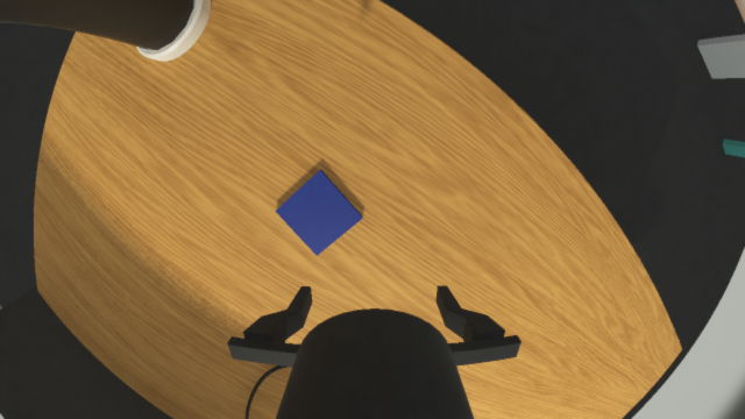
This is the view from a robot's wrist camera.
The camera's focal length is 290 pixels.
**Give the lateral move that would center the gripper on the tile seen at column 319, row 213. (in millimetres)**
left 47 millimetres

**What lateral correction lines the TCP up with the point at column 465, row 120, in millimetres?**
right 79 millimetres

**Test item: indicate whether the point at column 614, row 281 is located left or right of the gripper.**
right

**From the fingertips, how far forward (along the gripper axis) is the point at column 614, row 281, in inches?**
about 4.4 inches

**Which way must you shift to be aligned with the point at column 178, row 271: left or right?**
left

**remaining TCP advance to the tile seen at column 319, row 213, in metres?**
about 0.095 metres

